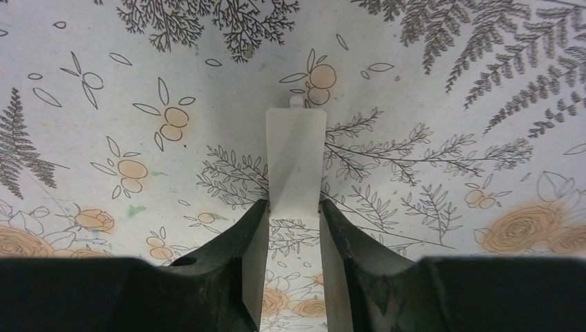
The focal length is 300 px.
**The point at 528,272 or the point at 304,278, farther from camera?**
point at 304,278

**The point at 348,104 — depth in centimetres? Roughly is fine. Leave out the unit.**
12

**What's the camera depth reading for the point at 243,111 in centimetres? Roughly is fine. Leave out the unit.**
12

